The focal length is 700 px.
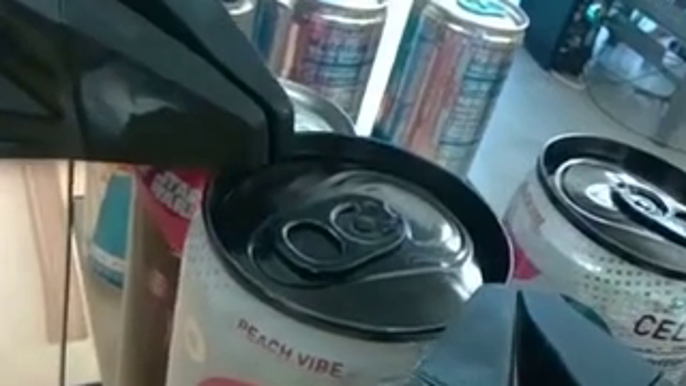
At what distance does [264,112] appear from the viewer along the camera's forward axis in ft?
0.39

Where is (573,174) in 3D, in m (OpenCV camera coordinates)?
(0.054, -0.004, 0.159)

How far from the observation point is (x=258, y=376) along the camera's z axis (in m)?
0.12

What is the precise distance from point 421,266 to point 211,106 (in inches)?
1.74

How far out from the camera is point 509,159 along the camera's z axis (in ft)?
8.66

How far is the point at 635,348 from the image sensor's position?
0.14 metres

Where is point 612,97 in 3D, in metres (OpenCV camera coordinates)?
(1.397, -0.499, 3.461)

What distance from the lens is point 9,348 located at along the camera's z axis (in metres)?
0.45

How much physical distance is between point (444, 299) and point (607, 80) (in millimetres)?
3834

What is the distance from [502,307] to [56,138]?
88 mm

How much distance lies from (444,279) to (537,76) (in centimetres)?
348.3

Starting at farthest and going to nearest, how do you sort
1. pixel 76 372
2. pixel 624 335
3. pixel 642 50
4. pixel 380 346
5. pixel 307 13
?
pixel 642 50 → pixel 76 372 → pixel 307 13 → pixel 624 335 → pixel 380 346

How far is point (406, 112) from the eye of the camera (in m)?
0.32

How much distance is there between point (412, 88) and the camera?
1.043ft

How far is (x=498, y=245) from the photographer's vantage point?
13.0cm

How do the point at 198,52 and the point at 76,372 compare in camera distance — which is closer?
the point at 198,52

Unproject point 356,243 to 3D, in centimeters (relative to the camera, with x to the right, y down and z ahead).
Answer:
(0.3, 0.9, 12.3)

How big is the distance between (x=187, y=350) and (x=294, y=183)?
0.117ft

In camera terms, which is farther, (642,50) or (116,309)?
(642,50)

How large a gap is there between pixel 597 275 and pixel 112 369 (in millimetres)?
204

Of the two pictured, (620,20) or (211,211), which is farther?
(620,20)

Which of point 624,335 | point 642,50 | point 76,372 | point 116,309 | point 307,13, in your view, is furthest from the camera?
point 642,50

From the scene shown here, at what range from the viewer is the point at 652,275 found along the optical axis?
132 mm
